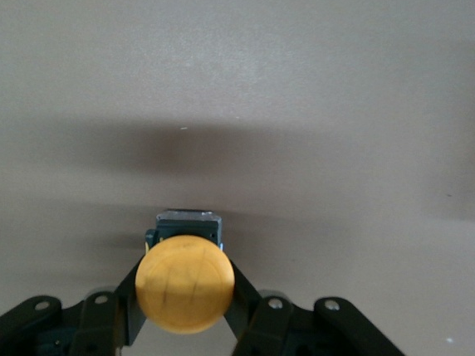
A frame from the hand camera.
Quick check: the yellow button wider than 8 centimetres?
Answer:
No.
